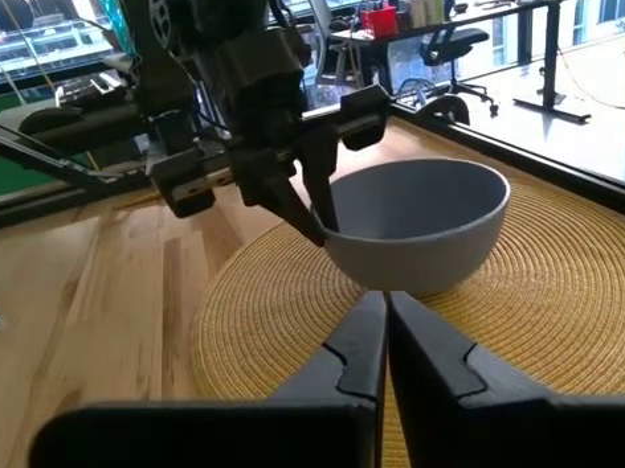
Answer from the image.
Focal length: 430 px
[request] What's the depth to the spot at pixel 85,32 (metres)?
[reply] 3.442 m
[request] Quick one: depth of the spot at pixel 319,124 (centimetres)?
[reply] 31.5 cm
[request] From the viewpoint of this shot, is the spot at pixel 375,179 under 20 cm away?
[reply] No
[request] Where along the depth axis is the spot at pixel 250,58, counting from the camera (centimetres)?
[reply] 27.3 cm
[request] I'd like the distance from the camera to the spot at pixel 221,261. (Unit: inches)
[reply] 17.6 in
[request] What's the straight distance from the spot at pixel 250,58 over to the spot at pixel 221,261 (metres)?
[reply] 0.228 m
